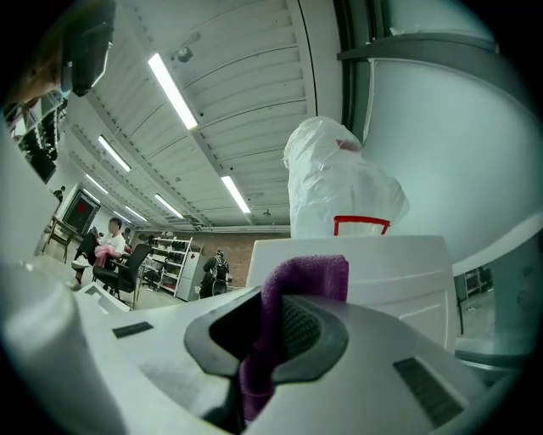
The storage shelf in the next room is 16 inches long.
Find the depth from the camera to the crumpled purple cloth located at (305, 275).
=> 0.1 meters
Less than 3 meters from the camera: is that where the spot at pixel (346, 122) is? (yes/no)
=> Yes
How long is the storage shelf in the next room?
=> The storage shelf in the next room is 16 inches long.
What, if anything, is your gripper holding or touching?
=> A purple cloth
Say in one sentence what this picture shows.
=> A wide-angle wrist view shows a gripper with a purple cloth in its jaws, in front of a white container lined with a plastic bag, in a large room with strip lights.
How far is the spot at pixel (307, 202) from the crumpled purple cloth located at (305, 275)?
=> 0.2 meters
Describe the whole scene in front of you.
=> Your gripper is in the foreground with a purple cloth between its jaws, and just beyond it is a white container with a pale plastic bag and a red strip on it. In the background on the left, someone sits near dark office chairs, with shelves further back. Long strip lights run along a pale ribbed ceiling.
